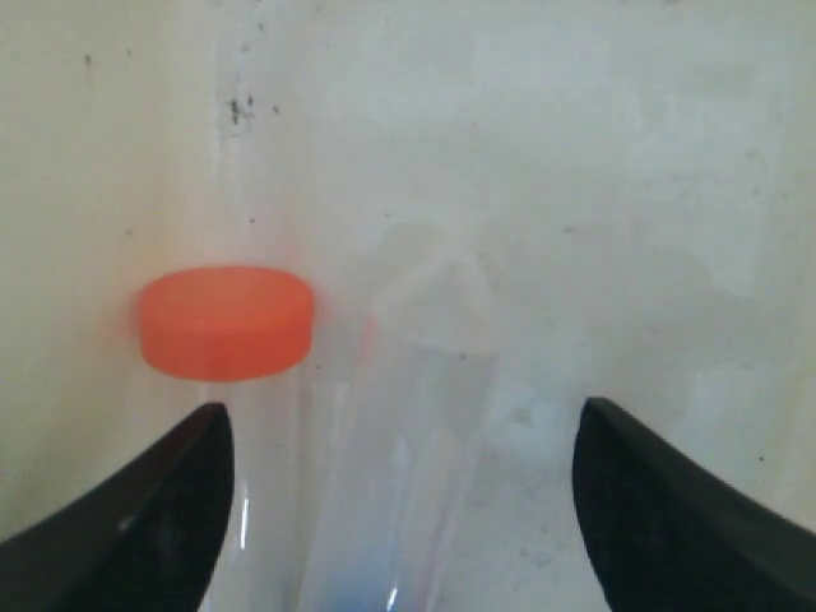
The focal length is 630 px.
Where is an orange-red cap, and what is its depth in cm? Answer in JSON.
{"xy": [225, 320], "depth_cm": 12.0}
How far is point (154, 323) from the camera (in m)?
0.123
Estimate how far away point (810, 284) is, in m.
0.115
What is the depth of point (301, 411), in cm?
14.7
